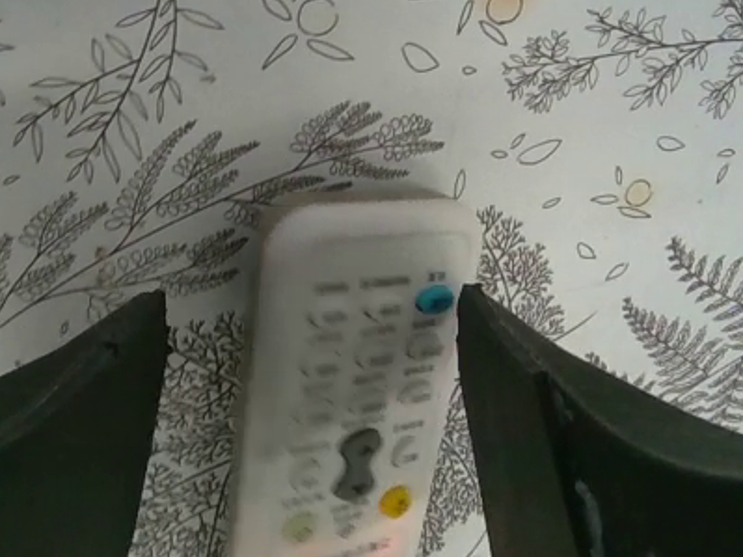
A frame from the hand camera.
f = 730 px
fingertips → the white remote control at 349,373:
16 millimeters
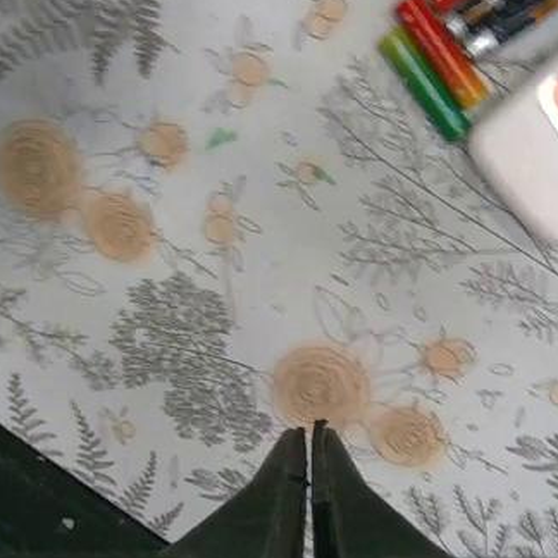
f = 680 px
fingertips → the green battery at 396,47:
151 millimeters
